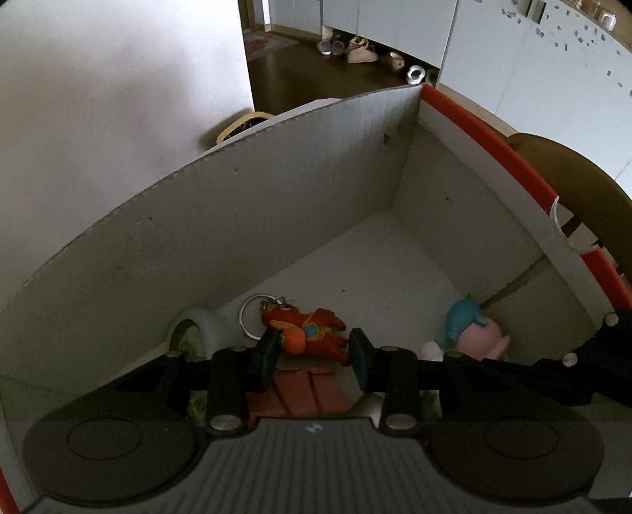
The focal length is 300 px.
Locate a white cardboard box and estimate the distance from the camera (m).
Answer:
(277, 188), 0.126 m

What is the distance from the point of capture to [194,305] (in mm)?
154

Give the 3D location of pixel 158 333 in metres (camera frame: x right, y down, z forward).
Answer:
(-0.091, 0.044, 0.151)

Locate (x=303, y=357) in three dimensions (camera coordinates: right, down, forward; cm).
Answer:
(-0.7, 5.6, 16.0)

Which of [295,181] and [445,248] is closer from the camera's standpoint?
[295,181]

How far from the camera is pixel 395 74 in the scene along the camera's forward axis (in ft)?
5.376

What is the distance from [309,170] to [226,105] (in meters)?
0.981

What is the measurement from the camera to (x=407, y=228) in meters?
0.199

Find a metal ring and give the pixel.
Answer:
[252,315]

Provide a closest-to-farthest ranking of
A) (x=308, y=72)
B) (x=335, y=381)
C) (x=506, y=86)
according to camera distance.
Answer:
1. (x=335, y=381)
2. (x=506, y=86)
3. (x=308, y=72)

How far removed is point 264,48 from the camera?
182.3cm

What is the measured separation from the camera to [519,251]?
120 millimetres

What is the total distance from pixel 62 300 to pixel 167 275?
0.169ft

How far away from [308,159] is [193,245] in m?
0.062

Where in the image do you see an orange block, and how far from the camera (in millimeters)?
(304, 391), 131 millimeters

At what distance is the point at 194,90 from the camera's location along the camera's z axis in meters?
0.775

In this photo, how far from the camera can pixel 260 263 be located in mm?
164

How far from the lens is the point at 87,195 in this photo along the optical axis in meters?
0.707

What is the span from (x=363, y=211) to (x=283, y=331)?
0.096m

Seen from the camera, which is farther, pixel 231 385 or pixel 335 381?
pixel 335 381
